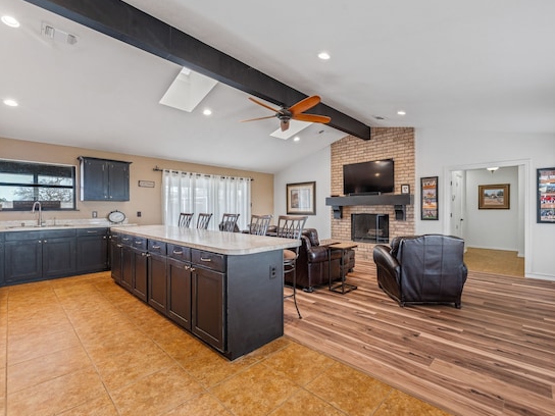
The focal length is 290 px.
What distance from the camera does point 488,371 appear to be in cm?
212

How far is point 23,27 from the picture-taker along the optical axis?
9.73 ft

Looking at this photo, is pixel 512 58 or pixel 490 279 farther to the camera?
pixel 490 279

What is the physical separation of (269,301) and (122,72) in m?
3.45

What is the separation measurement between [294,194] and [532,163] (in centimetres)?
565

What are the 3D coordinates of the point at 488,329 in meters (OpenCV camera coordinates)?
(2.15, 1.24, 2.83)

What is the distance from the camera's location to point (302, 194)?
28.3ft

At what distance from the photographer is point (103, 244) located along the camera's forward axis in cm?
560

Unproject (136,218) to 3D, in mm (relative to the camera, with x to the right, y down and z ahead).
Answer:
(-3123, 240, 6598)

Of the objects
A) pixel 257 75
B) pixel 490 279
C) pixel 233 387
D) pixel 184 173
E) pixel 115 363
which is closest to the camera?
pixel 233 387

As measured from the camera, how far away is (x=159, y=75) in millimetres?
4073

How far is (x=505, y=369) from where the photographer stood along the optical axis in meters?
2.15

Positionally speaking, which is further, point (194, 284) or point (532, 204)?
point (532, 204)

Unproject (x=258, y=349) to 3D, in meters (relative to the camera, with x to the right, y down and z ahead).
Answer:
(-0.16, 1.24, 2.54)

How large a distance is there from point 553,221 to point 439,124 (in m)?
2.47

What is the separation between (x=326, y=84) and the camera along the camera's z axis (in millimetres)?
4041

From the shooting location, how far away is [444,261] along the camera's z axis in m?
3.36

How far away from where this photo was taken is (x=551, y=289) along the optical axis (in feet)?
13.5

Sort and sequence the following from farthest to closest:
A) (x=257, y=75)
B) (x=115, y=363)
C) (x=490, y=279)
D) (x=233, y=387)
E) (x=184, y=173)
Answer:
(x=184, y=173)
(x=490, y=279)
(x=257, y=75)
(x=115, y=363)
(x=233, y=387)

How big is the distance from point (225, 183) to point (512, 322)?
6.81 metres

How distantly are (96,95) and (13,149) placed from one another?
227 cm

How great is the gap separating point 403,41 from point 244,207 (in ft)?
21.5

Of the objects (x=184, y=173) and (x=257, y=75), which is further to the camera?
(x=184, y=173)
